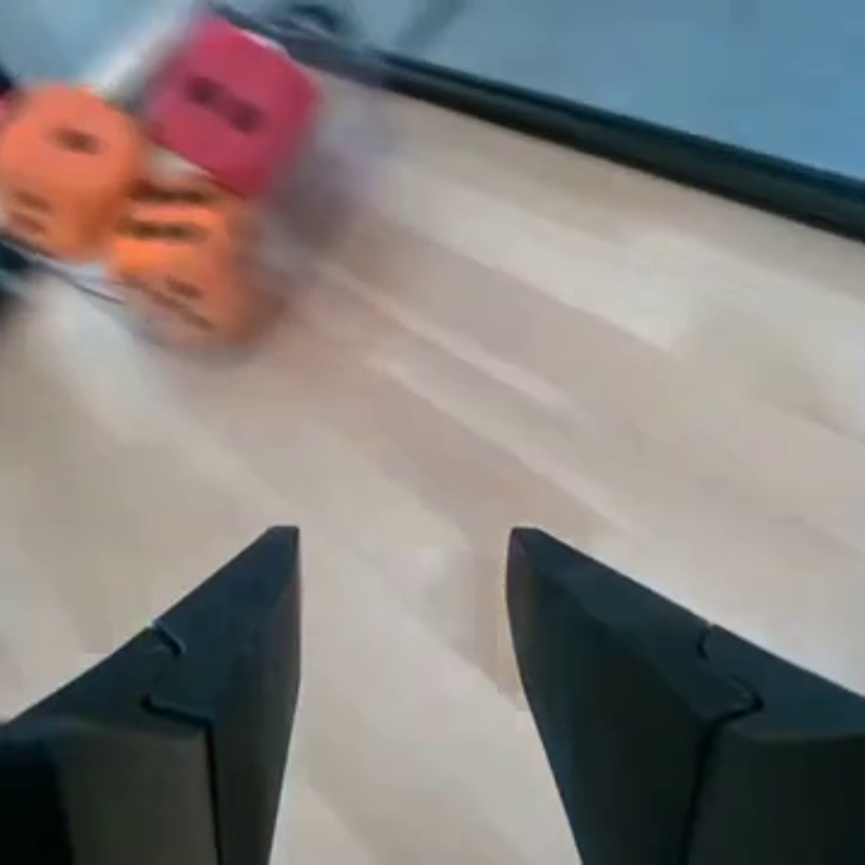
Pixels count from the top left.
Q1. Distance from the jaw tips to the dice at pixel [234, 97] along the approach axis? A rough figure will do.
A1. 40 centimetres.

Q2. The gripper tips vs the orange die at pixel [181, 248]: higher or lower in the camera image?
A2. Lower.

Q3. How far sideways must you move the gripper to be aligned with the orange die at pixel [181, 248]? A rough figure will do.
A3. 11 centimetres to the left.

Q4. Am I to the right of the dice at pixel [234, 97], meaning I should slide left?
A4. Yes.

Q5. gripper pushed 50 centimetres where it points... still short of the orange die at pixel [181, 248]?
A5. No.

